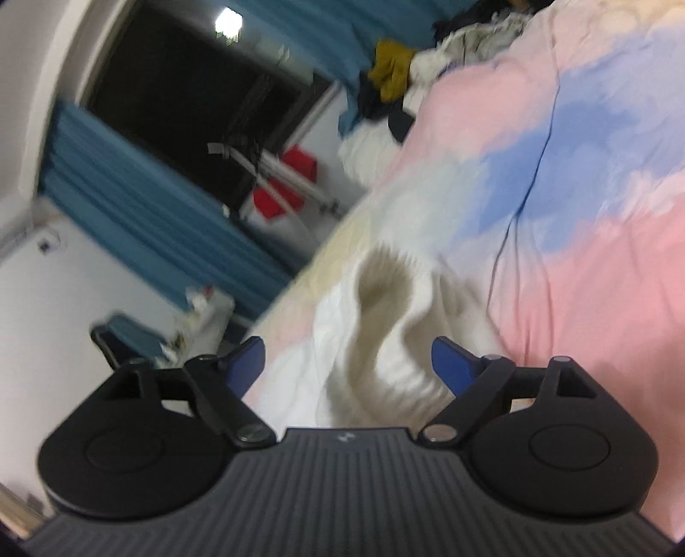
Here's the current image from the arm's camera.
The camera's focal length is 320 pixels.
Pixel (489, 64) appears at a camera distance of 0.46 meters.
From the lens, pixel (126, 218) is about 1.79 meters away.
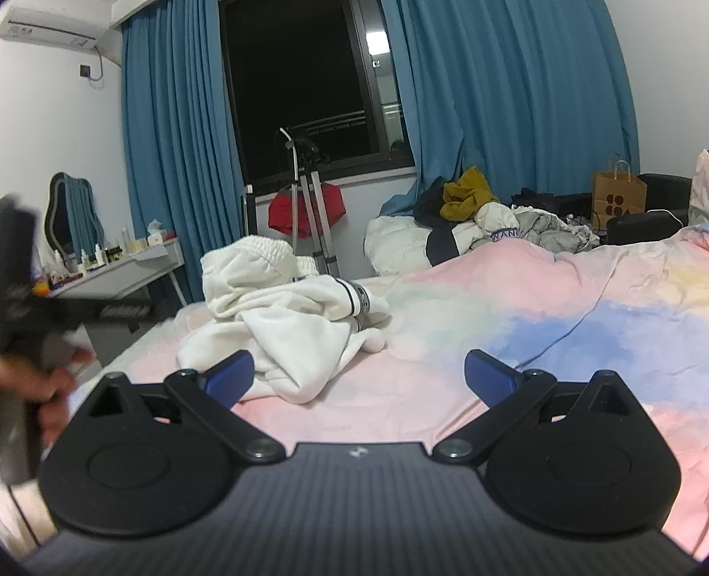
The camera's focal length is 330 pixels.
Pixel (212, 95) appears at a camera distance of 1.59 meters.
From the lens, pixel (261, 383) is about 0.41 meters away.
